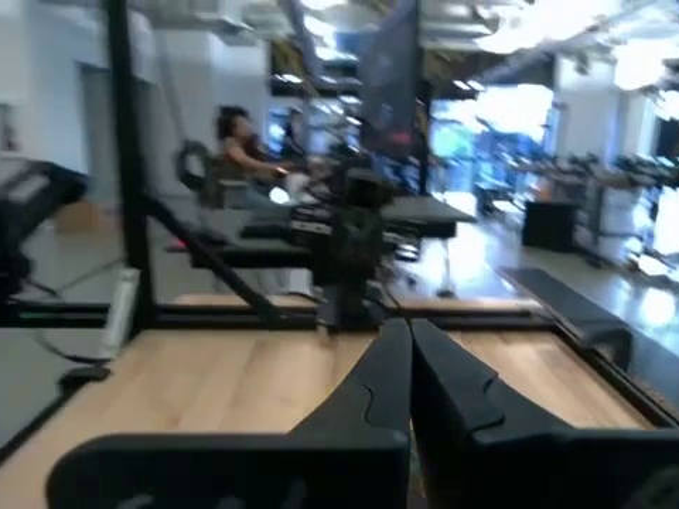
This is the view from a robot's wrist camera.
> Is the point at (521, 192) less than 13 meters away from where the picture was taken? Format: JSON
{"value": true}
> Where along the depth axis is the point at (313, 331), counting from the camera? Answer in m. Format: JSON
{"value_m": 0.80}
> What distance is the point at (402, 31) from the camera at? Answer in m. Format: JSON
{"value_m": 1.11}
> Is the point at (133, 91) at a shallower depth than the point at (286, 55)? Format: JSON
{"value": true}
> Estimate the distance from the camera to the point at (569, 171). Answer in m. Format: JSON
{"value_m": 5.29}
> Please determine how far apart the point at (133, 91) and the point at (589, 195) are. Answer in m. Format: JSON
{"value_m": 5.44}
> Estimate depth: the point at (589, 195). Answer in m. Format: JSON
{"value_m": 5.09}
